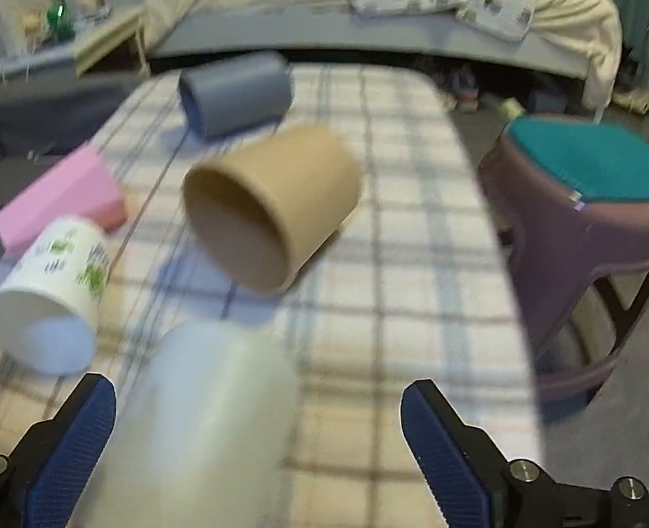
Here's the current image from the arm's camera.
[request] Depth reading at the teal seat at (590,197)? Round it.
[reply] 43 cm
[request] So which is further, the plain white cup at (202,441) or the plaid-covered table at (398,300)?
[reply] the plaid-covered table
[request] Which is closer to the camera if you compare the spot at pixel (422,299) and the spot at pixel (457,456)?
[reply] the spot at pixel (457,456)
